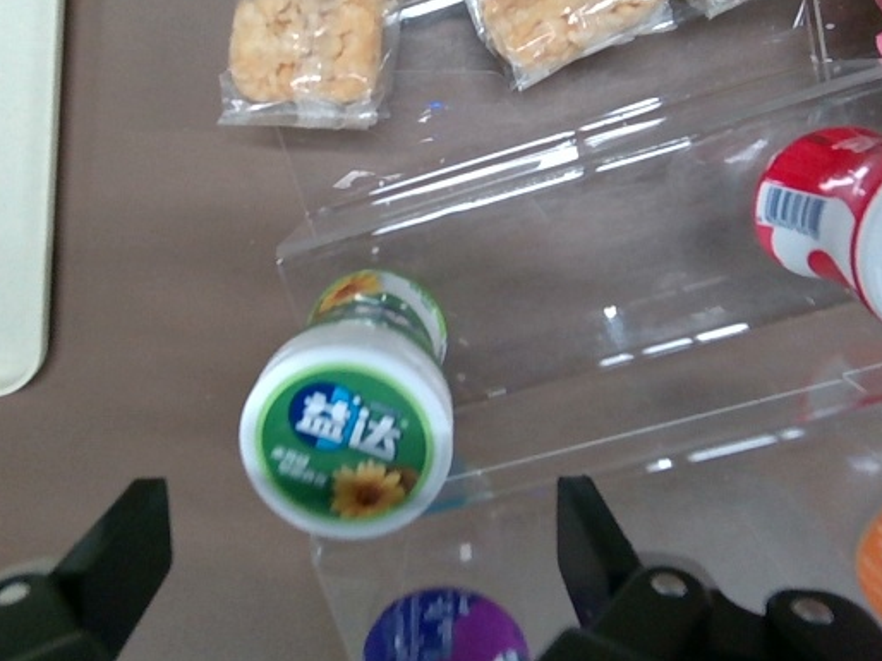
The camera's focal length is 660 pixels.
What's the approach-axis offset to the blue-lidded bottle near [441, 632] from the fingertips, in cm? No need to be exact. 2 cm
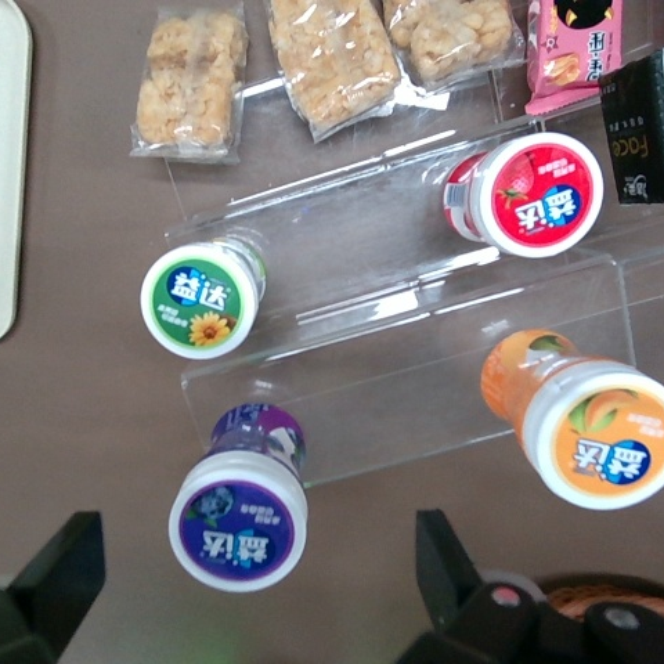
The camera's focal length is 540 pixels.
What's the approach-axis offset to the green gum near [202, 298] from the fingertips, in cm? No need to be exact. 10 cm
